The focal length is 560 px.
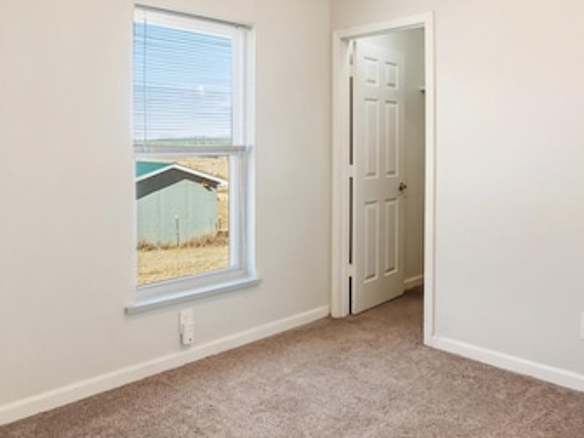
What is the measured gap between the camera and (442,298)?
3358mm

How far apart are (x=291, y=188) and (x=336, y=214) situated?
1.51ft

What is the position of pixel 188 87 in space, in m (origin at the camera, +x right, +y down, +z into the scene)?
(-0.58, -0.73, 3.09)

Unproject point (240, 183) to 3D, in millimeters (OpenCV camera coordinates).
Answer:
(-315, -221, 3419)

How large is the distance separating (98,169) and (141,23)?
0.80 m

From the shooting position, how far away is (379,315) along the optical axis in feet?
13.3

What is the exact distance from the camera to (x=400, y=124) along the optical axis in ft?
14.5

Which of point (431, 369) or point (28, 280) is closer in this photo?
point (28, 280)

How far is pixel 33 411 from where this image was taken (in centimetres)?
252

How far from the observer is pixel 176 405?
8.62ft

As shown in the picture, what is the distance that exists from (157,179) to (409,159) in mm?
2324

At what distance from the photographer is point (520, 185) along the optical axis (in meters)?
2.96

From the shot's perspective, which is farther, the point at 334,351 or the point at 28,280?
the point at 334,351

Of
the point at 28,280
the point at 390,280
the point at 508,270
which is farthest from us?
the point at 390,280

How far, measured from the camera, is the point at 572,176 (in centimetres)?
277

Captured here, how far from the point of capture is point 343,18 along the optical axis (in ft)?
12.2

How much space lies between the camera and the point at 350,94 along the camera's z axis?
3848mm

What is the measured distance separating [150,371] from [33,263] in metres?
0.86

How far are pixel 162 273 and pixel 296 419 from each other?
1115mm

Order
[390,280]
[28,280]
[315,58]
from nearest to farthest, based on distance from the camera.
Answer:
[28,280] → [315,58] → [390,280]

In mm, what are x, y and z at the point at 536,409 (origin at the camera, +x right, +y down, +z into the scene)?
(1098, 852, 2616)

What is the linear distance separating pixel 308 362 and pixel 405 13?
6.98 ft
